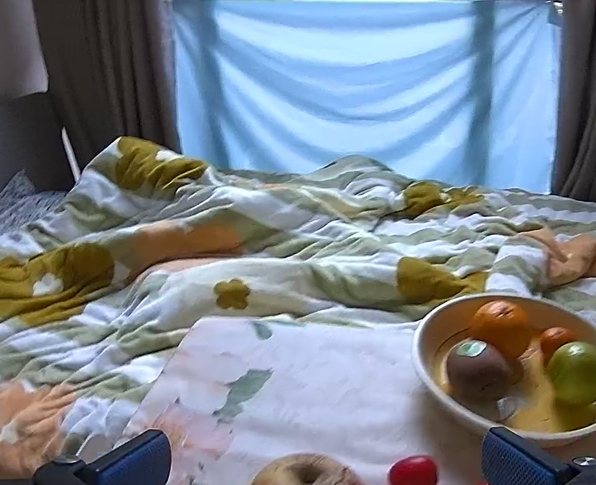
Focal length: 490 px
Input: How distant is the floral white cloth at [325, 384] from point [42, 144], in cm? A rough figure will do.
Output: 147 cm
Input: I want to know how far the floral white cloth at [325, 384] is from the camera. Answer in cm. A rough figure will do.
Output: 41 cm
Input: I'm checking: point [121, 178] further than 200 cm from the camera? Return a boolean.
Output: False
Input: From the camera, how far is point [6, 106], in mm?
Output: 1318 mm
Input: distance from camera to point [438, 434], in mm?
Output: 341 mm
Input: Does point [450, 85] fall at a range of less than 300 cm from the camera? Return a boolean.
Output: True
